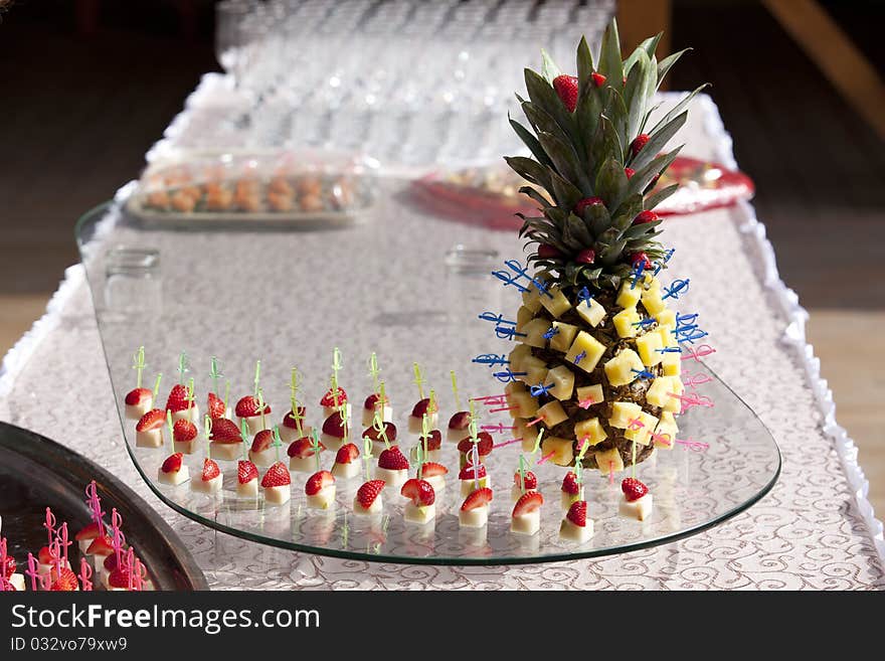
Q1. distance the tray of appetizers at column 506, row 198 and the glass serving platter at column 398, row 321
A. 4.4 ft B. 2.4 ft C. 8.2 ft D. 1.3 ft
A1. D.

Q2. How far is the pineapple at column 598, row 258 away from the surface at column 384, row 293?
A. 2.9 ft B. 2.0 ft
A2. B.

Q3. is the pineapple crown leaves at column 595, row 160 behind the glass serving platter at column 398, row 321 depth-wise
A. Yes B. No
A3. B.

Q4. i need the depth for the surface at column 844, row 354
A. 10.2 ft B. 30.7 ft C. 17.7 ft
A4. A.

